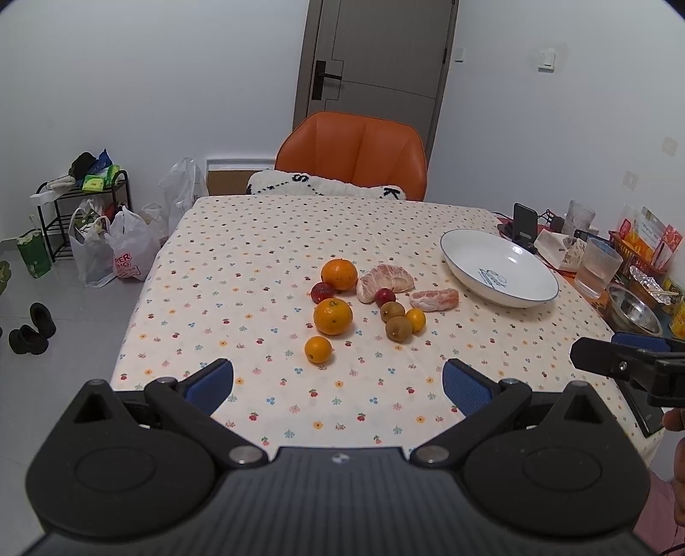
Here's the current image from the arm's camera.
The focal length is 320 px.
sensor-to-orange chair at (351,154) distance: 0.968 metres
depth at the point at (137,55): 1.129 metres
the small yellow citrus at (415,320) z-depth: 0.341 metres
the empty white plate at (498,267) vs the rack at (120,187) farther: the rack
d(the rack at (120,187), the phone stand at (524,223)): 1.880 metres
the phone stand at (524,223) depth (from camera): 0.611 metres
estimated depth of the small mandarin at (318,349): 0.285 metres
